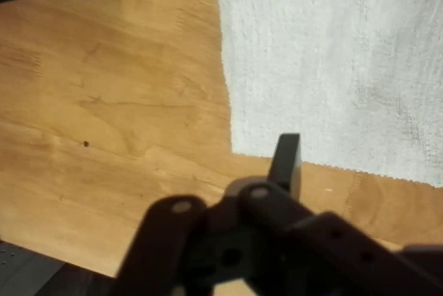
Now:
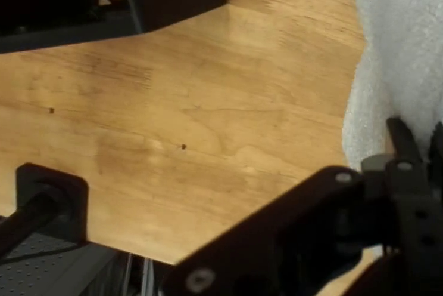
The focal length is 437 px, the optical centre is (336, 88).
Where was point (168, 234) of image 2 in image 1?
[82, 239]
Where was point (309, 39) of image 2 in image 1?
[218, 21]
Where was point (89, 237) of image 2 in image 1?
[0, 237]
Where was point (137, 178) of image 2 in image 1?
[41, 177]
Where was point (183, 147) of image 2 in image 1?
[86, 144]
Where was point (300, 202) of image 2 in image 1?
on the gripper
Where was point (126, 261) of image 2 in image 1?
hidden
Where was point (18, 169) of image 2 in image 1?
out of view
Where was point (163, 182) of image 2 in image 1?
[69, 182]
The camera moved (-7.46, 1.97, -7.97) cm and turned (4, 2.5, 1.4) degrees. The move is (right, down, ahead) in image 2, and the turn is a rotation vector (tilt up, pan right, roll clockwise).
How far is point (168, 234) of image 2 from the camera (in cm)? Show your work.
In image 1: (82, 239)
Lens distortion: small
Corrected for the turn = (82, 239) rotated by (-4, -2.5, -1.4) degrees = (53, 286)
Shift in x = 53 − 168 = -115 px
Pixels from centre = 53 − 336 = -283 px
Depth = (focal length × move right − pixels from centre × move ahead) / shift = (437 × (-7.46) − (-283) × (-7.97)) / (-115) = (-3260.02 − 2255.51) / (-115) = -5515.53 / (-115) = 48.0 cm
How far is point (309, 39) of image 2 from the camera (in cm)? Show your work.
In image 1: (218, 21)
Lens distortion: small
Corrected for the turn = (218, 21) rotated by (-4, -2.5, -1.4) degrees = (197, 54)
Shift in x = 197 − 309 = -112 px
Pixels from centre = 197 − 336 = -139 px
Depth = (focal length × move right − pixels from centre × move ahead) / shift = (437 × (-7.46) − (-139) × (-7.97)) / (-112) = (-3260.02 − 1107.83) / (-112) = -4367.85 / (-112) = 39.0 cm
